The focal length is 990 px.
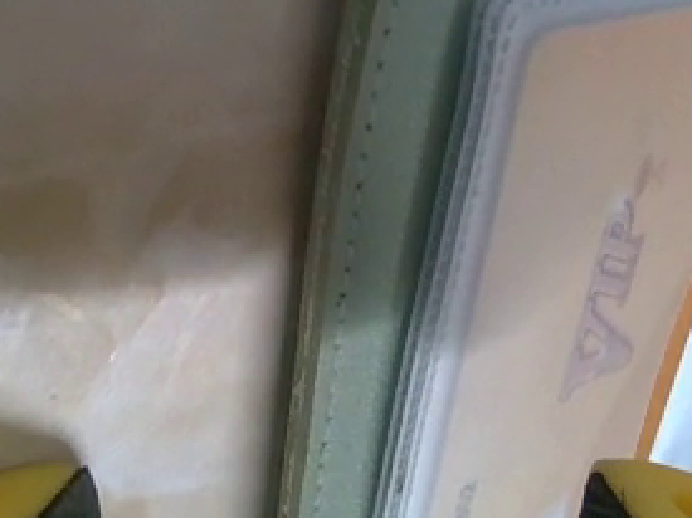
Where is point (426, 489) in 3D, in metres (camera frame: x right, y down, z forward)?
(0.009, 0.026, 0.117)

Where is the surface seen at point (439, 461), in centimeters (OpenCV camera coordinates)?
(1.1, 2.3, 11.6)

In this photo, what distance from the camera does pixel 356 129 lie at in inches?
3.47

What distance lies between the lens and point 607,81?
103 mm

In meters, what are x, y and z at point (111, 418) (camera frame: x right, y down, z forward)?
(-0.022, 0.015, 0.093)

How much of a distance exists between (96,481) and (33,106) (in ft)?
0.13

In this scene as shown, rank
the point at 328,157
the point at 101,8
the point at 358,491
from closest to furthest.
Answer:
the point at 101,8
the point at 328,157
the point at 358,491

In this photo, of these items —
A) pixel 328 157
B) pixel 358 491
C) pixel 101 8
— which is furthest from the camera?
pixel 358 491

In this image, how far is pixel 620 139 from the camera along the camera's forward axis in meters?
0.11

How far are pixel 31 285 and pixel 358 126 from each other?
0.03 metres

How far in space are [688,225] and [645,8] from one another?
3.9 centimetres

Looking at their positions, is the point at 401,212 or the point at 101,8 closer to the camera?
the point at 101,8

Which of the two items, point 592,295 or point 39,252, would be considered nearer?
point 39,252

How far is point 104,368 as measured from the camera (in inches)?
3.54

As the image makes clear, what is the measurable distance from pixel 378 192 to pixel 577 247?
0.03 m

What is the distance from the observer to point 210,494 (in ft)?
0.36

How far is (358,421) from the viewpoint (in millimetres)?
108

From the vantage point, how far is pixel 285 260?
98 millimetres

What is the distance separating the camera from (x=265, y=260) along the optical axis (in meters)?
0.10

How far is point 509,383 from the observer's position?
118 millimetres

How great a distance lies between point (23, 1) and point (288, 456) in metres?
0.06

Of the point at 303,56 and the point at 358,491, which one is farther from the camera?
the point at 358,491
